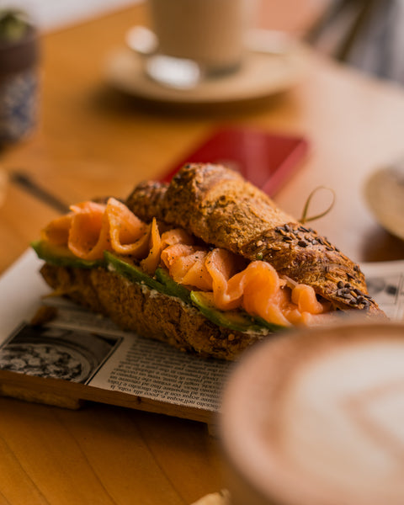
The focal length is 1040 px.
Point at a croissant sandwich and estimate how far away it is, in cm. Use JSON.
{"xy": [199, 263], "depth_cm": 46.3}
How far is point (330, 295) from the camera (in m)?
0.447
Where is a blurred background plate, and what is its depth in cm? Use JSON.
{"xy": [211, 89], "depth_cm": 77.2}
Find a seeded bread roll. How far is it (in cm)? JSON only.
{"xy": [252, 229], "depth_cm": 47.3}
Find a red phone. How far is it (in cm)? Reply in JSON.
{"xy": [249, 155], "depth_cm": 65.9}
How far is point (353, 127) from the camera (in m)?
0.748
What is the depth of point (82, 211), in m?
0.507
